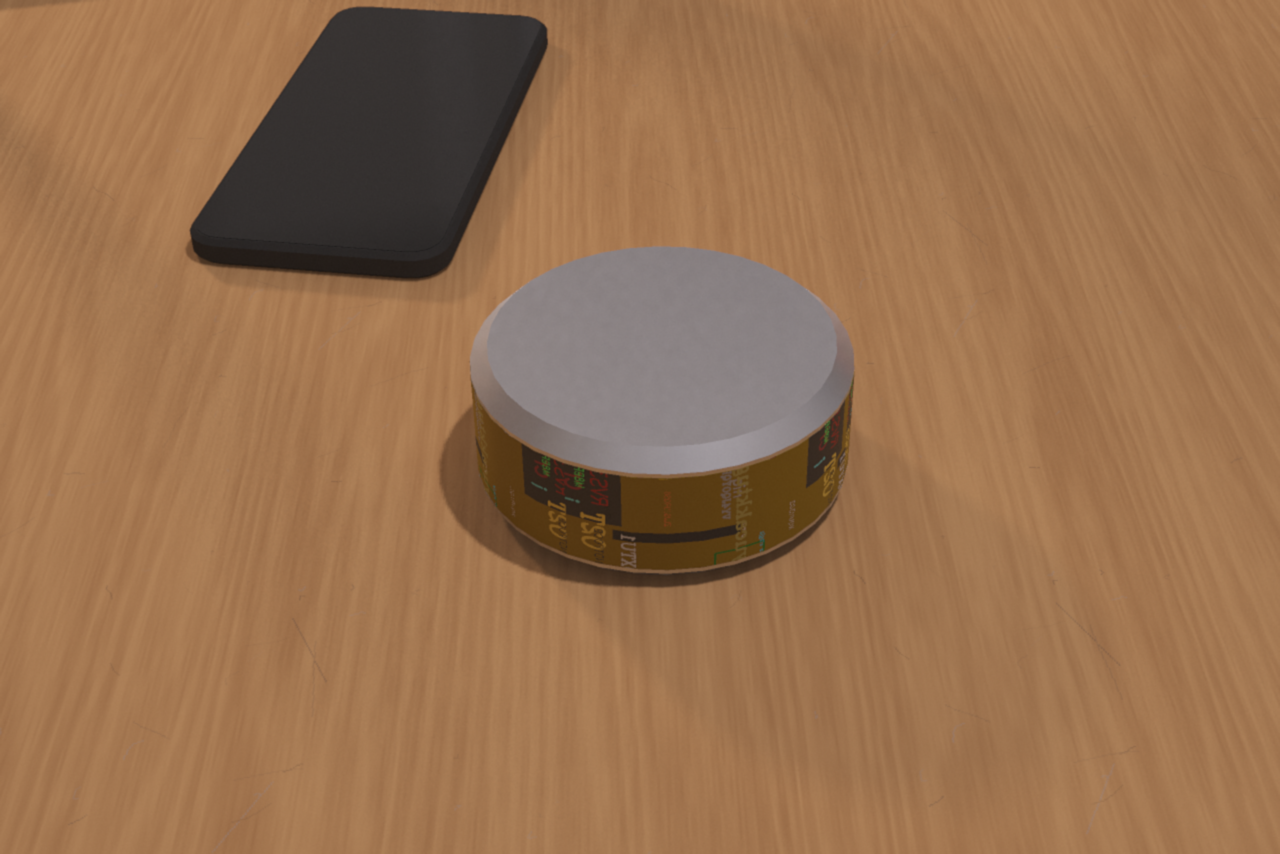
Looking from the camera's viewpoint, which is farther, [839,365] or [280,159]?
[280,159]

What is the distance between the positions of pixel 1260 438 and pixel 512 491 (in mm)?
177

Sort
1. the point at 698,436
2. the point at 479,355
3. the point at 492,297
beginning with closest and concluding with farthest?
the point at 698,436 → the point at 479,355 → the point at 492,297

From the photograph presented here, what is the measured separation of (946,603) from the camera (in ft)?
1.271

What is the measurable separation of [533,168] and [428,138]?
1.24 inches

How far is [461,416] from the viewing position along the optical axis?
0.441 meters

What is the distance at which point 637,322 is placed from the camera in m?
0.410

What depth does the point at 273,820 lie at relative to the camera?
1.125 feet

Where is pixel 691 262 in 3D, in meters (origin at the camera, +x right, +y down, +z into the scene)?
(0.012, -0.038, 0.430)

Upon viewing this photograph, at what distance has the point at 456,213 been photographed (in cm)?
50.1

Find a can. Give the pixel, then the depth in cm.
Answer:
[662,409], 38.4 cm

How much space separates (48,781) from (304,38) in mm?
322

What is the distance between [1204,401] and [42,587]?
0.891ft

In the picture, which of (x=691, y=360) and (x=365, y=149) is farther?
(x=365, y=149)

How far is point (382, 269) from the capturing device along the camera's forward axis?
48.8cm

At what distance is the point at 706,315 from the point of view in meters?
0.412

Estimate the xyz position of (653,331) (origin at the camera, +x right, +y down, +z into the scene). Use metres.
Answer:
(0.003, -0.021, 0.407)

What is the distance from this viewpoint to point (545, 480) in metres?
0.385
